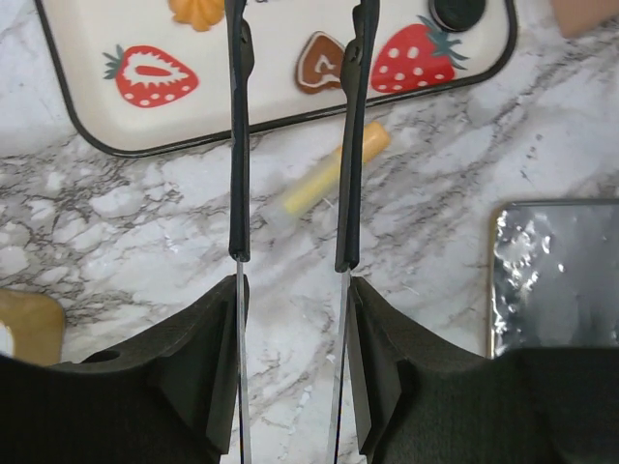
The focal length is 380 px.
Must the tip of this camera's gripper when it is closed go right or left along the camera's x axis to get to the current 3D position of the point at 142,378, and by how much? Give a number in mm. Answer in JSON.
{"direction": "left", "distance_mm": 20}

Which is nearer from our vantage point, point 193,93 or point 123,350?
point 123,350

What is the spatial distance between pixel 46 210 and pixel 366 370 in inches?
11.54

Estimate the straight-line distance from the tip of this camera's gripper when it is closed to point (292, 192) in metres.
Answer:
0.16

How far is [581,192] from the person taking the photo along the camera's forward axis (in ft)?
1.12

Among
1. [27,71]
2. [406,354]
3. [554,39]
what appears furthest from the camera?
[554,39]

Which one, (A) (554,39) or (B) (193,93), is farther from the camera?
(A) (554,39)

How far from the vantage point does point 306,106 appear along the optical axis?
11.82 inches

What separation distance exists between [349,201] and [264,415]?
0.836 feet

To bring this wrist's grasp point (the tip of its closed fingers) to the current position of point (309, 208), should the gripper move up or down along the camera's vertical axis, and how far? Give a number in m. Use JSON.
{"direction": "up", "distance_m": 0.041}

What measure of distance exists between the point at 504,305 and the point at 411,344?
0.30 metres

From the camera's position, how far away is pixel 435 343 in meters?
0.08

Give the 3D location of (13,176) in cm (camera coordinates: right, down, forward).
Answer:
(-22.6, -4.5, 28.2)

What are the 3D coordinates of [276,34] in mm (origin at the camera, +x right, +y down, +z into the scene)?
(-29, -159, 295)

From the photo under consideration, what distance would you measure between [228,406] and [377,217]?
0.23m

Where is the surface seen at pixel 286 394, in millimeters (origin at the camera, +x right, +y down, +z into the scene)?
(-22, 134, 321)

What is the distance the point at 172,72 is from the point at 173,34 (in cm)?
2.9

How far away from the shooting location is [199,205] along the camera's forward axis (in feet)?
0.99

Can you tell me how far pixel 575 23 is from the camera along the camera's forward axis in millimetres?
313

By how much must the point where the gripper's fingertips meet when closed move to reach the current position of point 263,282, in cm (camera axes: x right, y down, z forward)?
(-3.4, 1.9, 16.3)

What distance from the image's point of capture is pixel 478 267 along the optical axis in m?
0.33

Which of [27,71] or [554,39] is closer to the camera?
[27,71]

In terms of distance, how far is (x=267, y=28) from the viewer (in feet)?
0.96

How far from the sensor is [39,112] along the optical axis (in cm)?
28.2

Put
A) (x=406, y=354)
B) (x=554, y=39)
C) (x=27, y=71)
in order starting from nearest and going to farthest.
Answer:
1. (x=406, y=354)
2. (x=27, y=71)
3. (x=554, y=39)

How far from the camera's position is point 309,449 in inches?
12.89

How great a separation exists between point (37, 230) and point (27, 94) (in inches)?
4.01
